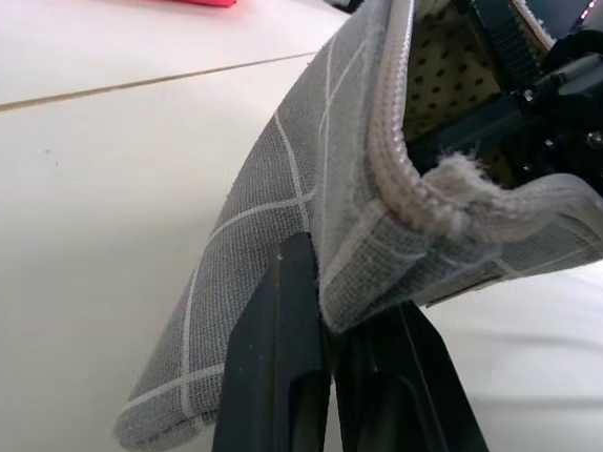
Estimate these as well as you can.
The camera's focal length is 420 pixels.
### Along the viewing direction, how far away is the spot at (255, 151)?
13.1 centimetres.

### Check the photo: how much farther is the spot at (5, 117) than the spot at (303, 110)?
8.7 centimetres.

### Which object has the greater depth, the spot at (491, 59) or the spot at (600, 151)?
The spot at (491, 59).

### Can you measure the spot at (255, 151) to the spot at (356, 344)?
8.3 centimetres.

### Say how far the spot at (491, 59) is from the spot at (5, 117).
22.1 centimetres.

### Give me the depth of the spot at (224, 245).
10.7 centimetres.

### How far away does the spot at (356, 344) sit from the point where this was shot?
6.3 centimetres.

